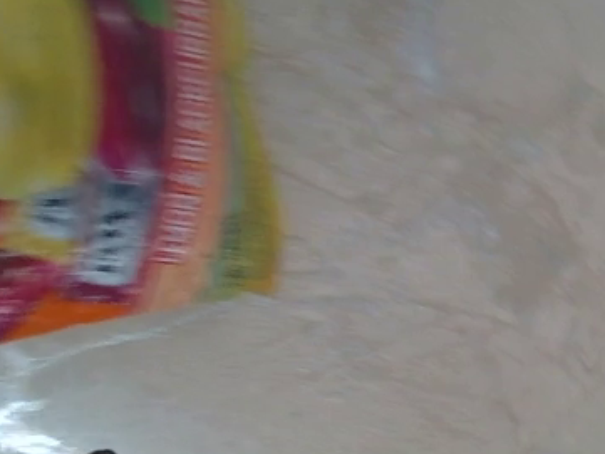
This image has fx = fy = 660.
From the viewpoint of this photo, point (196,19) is 15.7 cm away.
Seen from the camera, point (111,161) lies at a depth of 15.2 cm.
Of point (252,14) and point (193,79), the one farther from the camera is point (252,14).
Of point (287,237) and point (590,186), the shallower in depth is point (287,237).
